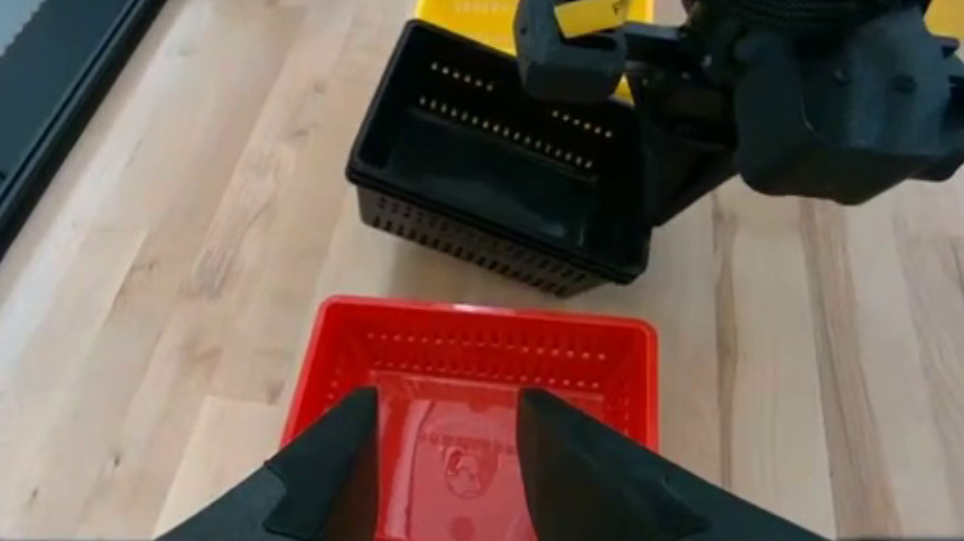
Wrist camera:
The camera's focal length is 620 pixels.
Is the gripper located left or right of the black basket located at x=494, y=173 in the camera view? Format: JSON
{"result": "left"}
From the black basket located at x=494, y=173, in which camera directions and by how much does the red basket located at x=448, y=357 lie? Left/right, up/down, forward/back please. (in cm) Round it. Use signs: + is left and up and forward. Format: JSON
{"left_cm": 3, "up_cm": -11, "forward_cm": -6}
